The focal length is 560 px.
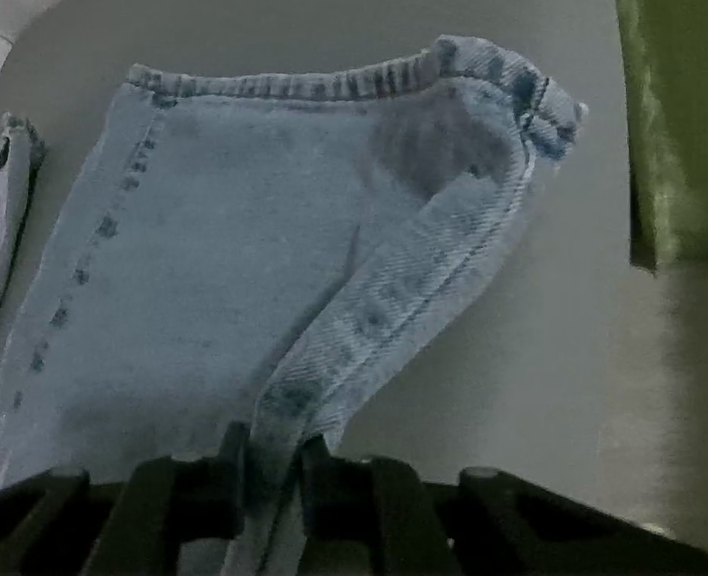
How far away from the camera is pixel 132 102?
11.34 inches

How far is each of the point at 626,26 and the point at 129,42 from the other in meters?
0.440

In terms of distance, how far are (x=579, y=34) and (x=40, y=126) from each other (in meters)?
0.449

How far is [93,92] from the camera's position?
0.396 meters

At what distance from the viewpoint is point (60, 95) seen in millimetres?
440

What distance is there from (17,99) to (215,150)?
1.451ft

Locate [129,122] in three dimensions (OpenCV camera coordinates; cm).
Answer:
(-12.4, -9.5, 28.7)

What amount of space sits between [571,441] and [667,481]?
0.716 metres

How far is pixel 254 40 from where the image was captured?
0.298m

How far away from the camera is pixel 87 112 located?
385mm

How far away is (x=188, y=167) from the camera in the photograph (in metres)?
0.252

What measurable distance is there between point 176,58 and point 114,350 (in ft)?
0.714

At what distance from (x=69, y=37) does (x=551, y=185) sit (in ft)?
1.809

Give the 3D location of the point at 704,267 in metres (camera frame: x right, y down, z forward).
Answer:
(0.574, -0.035, 0.776)

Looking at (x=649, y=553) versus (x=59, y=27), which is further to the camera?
(x=59, y=27)

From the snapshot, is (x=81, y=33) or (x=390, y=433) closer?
(x=390, y=433)

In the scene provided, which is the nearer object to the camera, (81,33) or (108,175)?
(108,175)

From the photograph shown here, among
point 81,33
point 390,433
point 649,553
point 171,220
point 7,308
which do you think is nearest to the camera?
point 649,553

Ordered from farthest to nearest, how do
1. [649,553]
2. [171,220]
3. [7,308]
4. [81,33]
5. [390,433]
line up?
[81,33] → [7,308] → [171,220] → [390,433] → [649,553]

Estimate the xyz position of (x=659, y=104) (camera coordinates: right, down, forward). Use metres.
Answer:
(0.338, -0.196, 0.517)

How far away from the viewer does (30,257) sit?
0.343m

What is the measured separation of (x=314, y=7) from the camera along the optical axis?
281mm

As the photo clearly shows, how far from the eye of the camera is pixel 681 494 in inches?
26.59
